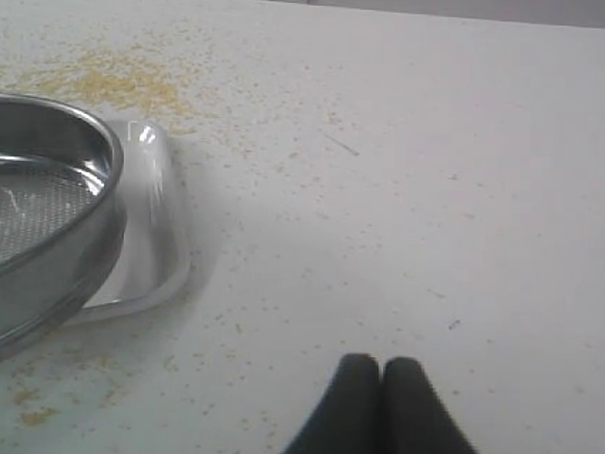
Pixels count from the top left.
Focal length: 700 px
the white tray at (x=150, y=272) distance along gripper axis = 0.243 meters
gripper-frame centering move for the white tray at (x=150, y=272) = 0.120 meters left, 0.087 meters down
